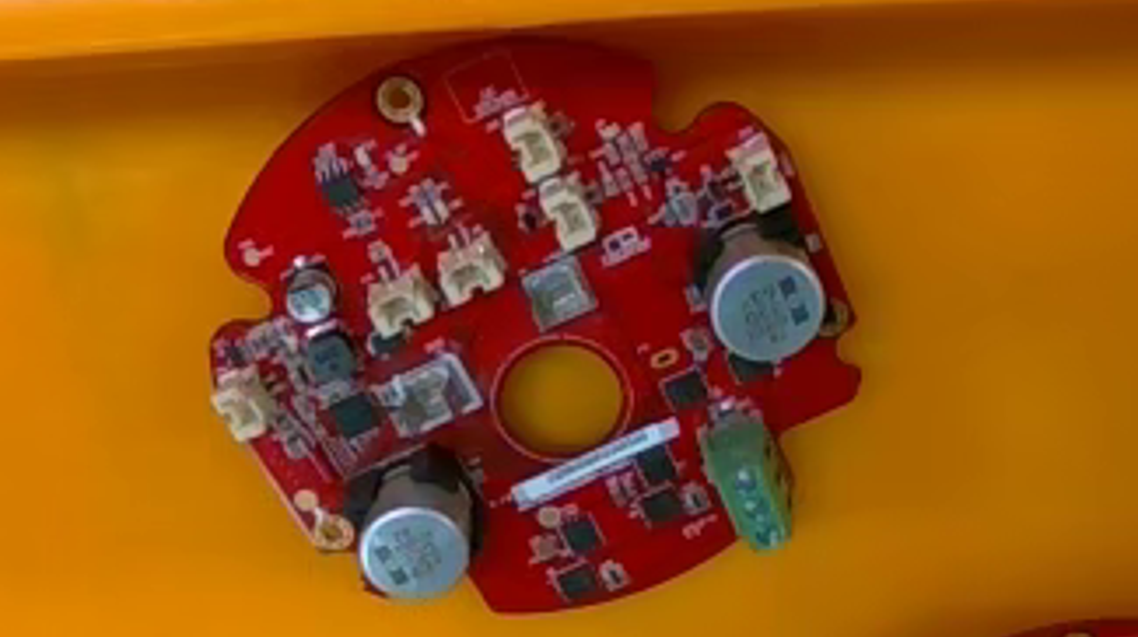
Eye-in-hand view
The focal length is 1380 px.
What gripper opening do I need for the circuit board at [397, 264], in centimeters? 9.1 cm
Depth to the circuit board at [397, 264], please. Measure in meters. 0.195 m
